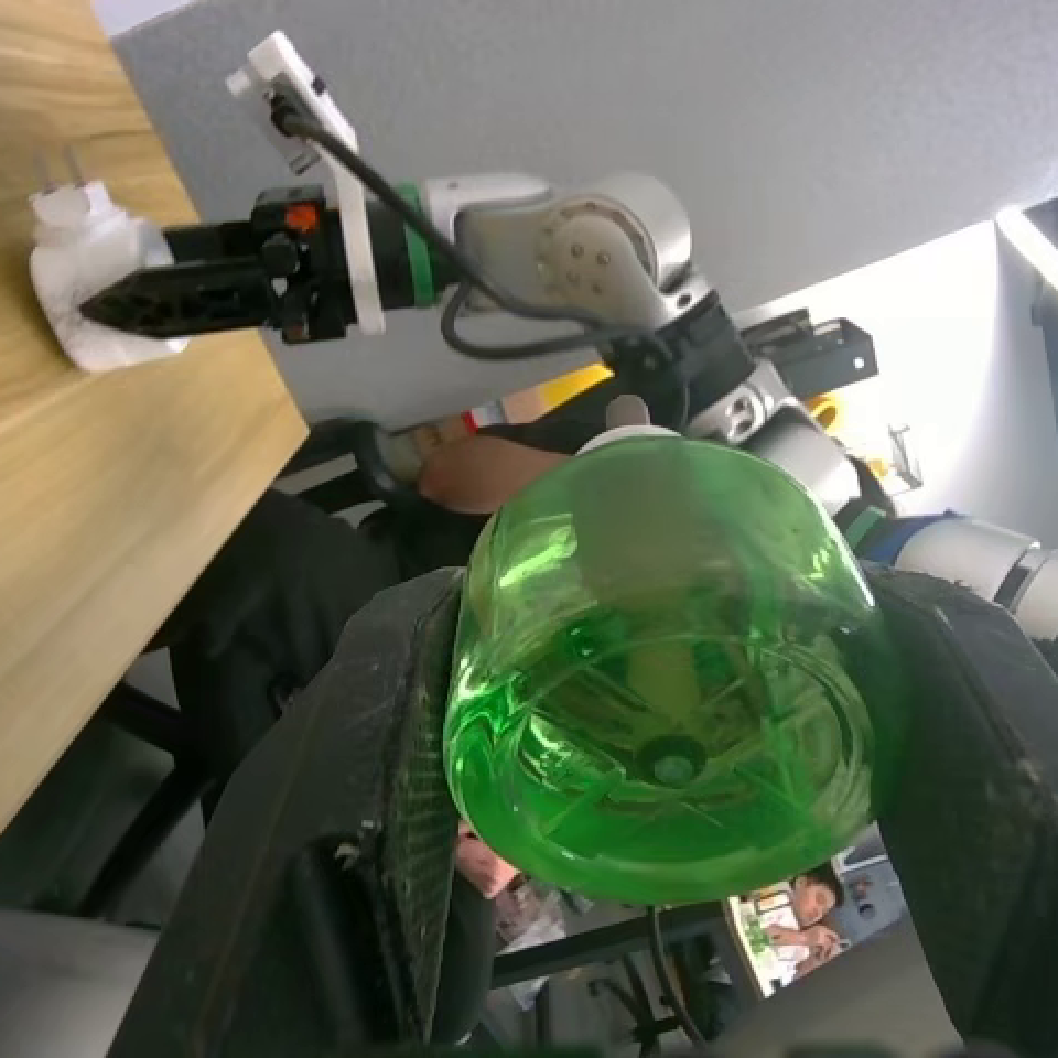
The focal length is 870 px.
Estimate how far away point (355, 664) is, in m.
0.075
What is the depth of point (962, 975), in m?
0.070
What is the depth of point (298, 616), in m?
0.873
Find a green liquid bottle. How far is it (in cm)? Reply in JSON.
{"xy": [675, 710], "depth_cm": 7.8}
